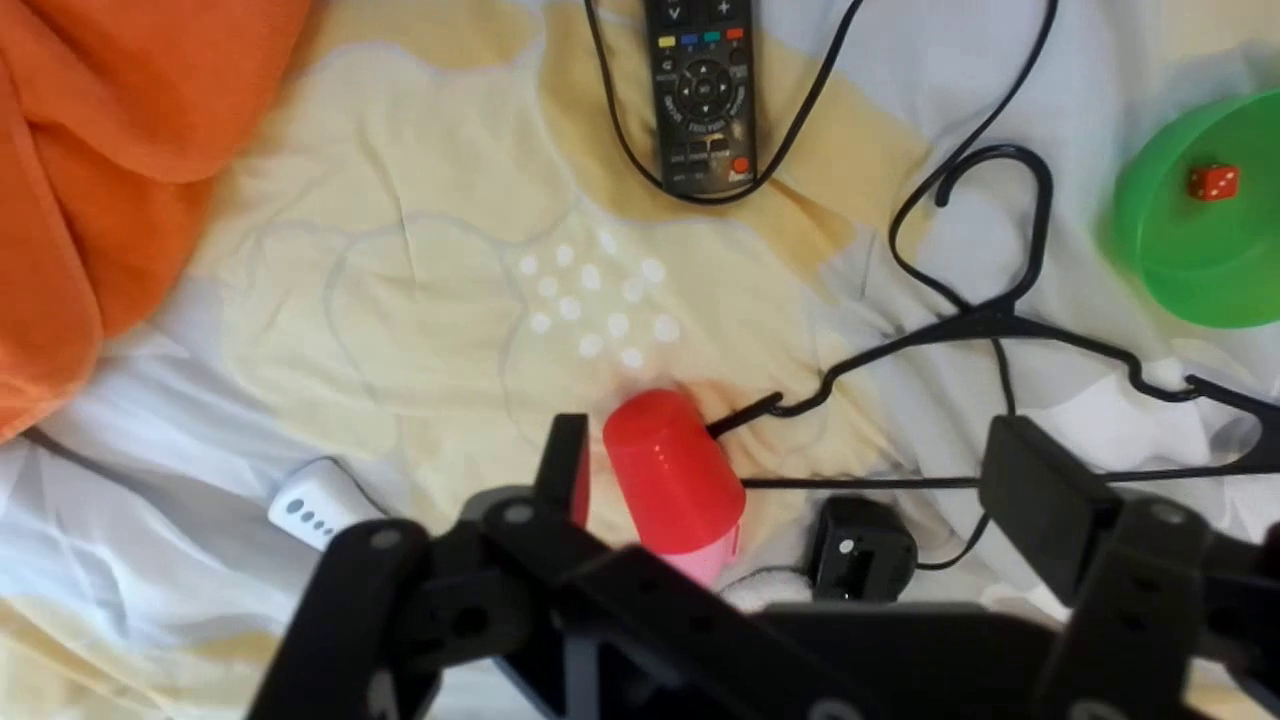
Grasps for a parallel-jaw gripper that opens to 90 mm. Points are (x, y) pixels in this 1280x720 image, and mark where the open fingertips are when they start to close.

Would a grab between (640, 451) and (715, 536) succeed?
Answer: No

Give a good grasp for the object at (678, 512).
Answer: [[626, 524], [738, 468]]

